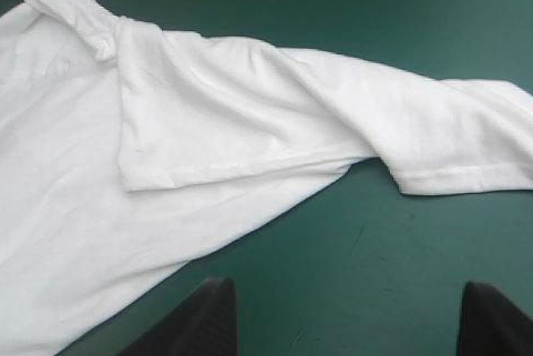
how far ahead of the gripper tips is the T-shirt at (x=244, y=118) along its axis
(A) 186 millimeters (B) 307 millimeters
B
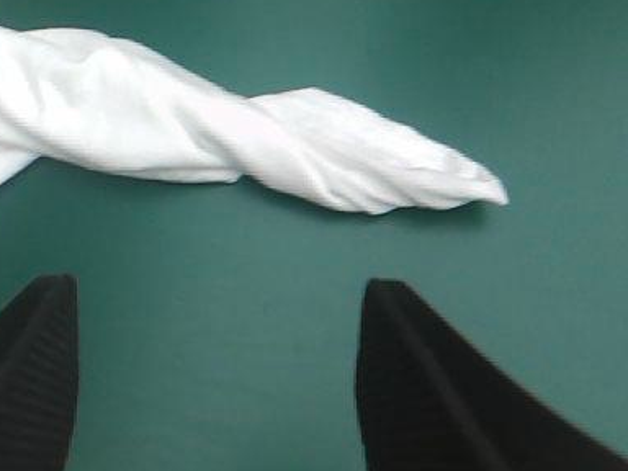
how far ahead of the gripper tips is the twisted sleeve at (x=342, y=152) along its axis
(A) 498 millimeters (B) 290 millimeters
B
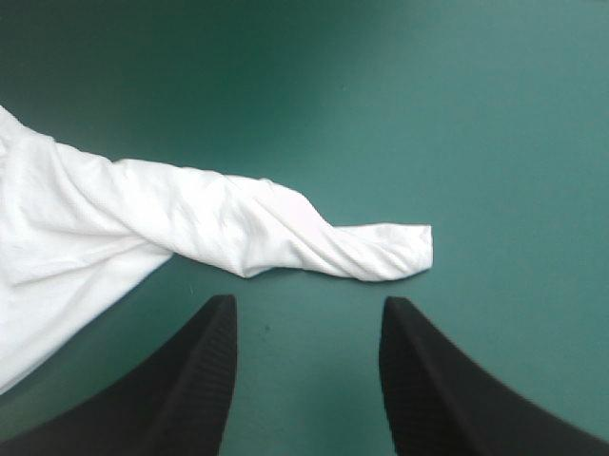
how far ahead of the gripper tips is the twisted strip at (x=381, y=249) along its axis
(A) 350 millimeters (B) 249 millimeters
B
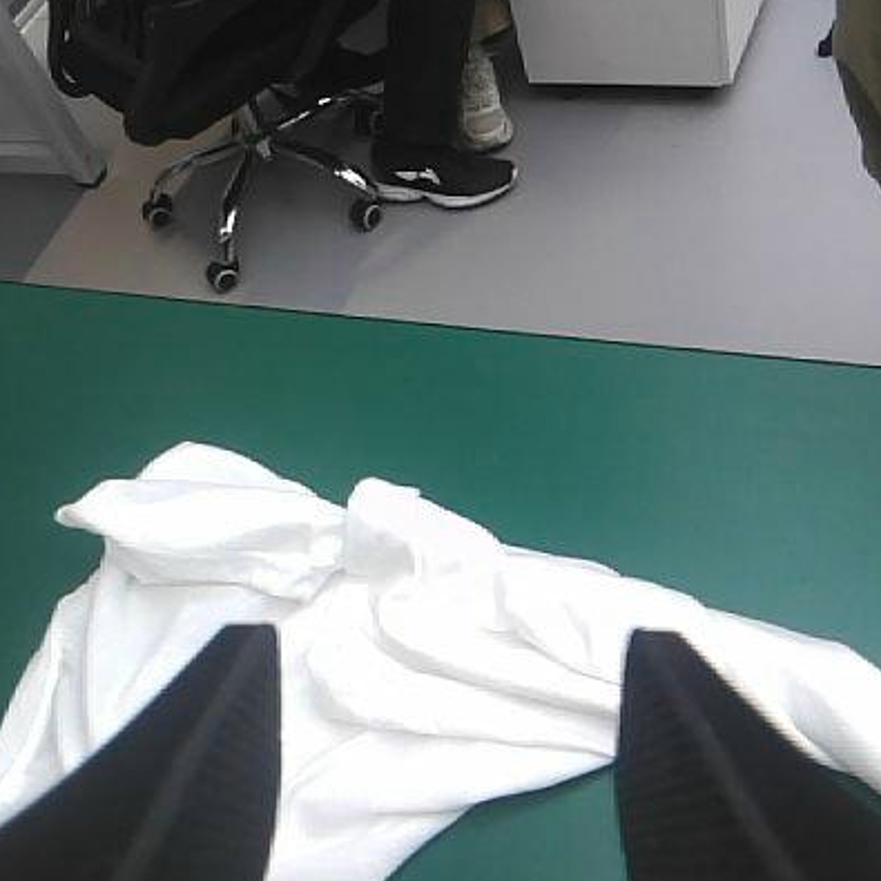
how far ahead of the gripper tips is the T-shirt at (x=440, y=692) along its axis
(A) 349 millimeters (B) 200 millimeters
A
